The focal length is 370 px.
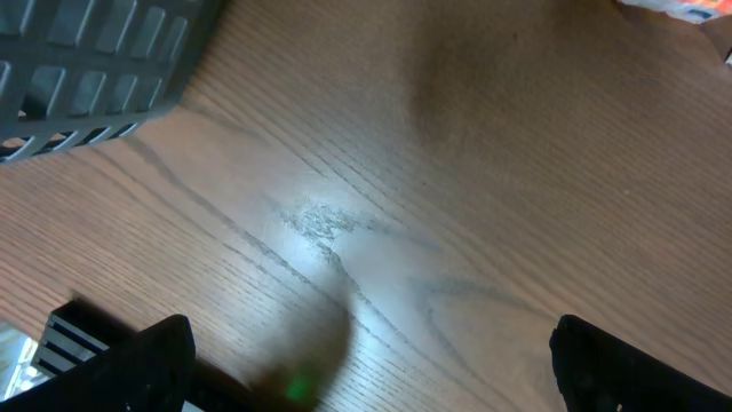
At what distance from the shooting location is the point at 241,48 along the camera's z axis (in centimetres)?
24.8

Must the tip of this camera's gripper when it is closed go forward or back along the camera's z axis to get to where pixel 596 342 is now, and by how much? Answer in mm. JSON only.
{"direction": "back", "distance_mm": 18}

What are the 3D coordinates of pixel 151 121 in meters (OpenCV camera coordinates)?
(-0.157, -0.062, 0.266)

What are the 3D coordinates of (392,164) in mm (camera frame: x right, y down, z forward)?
(16, -29, 253)

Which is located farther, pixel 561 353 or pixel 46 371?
pixel 46 371

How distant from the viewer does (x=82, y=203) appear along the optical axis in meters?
0.287

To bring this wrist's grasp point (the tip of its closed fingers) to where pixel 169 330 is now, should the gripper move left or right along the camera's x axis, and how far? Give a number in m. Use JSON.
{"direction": "left", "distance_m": 0.045}

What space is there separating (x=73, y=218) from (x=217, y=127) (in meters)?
0.145

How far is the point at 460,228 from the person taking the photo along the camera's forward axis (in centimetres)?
25.8

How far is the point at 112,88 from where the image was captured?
17.8cm

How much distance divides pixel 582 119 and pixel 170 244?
1.002 ft

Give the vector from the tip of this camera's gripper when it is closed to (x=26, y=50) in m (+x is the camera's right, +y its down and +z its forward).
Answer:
(-0.117, -0.088, 0.032)

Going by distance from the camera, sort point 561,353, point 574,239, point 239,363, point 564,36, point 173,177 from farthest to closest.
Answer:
point 239,363 > point 173,177 > point 574,239 > point 564,36 > point 561,353

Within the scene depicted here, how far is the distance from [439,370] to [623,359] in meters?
0.235

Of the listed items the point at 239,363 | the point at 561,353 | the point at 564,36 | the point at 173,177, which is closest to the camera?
the point at 561,353

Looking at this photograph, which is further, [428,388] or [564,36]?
[428,388]

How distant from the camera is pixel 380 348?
285mm

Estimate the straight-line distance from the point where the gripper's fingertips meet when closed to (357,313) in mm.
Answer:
191

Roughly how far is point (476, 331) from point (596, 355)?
208 mm

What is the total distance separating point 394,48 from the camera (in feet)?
0.779

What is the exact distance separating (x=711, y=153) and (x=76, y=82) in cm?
34.7

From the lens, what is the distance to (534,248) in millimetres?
255

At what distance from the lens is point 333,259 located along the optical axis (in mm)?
273

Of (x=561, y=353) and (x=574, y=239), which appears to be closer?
(x=561, y=353)

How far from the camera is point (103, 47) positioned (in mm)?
157

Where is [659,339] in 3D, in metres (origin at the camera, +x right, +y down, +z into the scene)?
(0.205, 0.093, 0.259)

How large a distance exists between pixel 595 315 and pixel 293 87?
264 millimetres
